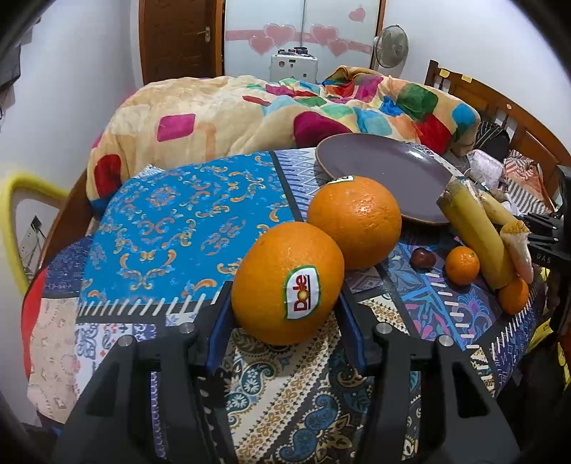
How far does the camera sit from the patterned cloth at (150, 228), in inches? Maybe 6.8 in.
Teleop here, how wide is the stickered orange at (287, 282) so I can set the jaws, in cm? Close to 4.5 cm.
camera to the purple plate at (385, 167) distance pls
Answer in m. Depth: 0.256 m.
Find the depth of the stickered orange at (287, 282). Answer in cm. Looks like 8.5 cm.
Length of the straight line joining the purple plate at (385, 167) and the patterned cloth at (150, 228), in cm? Straight line: 27.8 cm.
